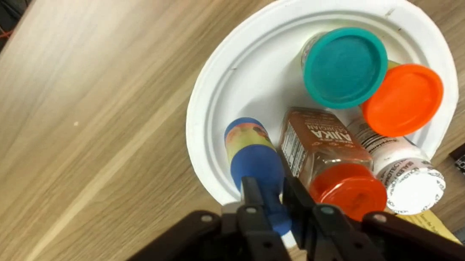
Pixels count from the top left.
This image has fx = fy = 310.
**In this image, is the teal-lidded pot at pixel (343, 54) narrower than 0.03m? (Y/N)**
N

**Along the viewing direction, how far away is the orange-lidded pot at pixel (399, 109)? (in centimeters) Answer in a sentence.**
In this image, the depth of the orange-lidded pot at pixel (399, 109) is roughly 21.5cm.

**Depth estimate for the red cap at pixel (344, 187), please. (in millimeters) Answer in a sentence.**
The camera is separated from the red cap at pixel (344, 187) by 181mm.

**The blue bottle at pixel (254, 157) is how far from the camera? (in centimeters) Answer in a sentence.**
In this image, the depth of the blue bottle at pixel (254, 157) is roughly 18.0cm.

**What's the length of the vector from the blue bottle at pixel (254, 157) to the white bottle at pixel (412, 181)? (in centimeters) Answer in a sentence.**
The 3D distance between the blue bottle at pixel (254, 157) and the white bottle at pixel (412, 181) comes to 11.5cm.

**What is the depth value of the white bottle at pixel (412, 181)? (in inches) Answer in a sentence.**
Relative to the camera, the white bottle at pixel (412, 181) sits at a depth of 8.2in.

